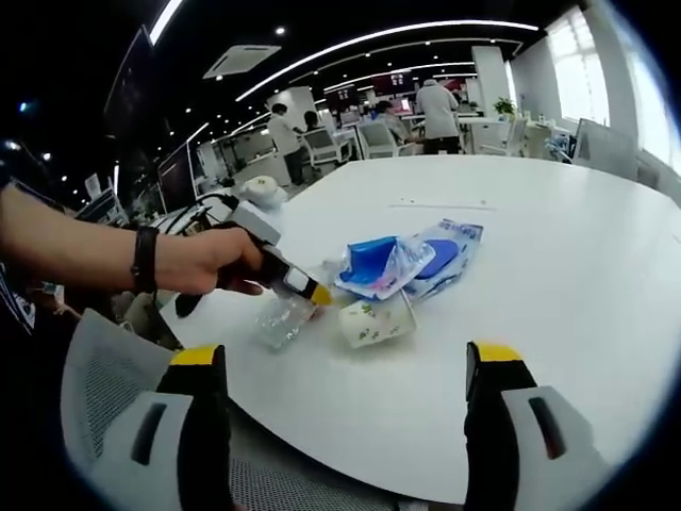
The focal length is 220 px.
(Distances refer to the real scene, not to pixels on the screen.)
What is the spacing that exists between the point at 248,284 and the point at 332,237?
28.0 centimetres

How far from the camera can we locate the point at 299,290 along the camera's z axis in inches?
10.91

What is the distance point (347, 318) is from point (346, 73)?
622.8 centimetres

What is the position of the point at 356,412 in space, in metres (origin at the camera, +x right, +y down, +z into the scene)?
(0.014, 0.172, 0.196)

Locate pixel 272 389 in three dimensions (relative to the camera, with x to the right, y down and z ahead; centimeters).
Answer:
(-9.1, 17.7, 24.0)

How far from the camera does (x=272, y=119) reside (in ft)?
9.791

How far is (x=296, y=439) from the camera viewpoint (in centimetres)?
17.8

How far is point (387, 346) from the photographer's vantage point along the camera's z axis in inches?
10.21

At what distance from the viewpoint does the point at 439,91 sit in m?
1.829

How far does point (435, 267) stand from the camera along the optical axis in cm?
33.7

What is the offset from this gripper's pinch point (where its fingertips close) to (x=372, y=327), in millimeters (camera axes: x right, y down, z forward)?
(20, 29, 112)

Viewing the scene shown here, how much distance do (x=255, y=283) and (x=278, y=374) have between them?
0.126 meters

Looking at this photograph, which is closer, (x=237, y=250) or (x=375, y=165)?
(x=237, y=250)

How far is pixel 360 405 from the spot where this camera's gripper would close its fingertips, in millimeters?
135

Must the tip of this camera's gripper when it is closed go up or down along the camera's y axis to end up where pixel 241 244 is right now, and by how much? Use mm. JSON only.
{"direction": "up", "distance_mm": 63}

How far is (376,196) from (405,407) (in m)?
0.585

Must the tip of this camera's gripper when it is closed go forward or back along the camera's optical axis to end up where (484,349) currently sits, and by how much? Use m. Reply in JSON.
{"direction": "back", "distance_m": 0.044}

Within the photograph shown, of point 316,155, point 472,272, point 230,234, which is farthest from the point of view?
point 316,155

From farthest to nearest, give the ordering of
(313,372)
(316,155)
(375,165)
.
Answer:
(316,155) > (375,165) > (313,372)

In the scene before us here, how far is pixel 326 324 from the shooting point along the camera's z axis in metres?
0.316

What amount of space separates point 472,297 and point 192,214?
0.781 m

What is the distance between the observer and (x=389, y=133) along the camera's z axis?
7.040ft

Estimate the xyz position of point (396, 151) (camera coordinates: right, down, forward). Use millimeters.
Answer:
(565, -1083, 2239)

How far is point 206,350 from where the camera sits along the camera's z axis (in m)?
0.083

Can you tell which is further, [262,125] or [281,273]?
[262,125]

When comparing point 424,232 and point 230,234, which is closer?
point 230,234

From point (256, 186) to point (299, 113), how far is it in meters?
5.884
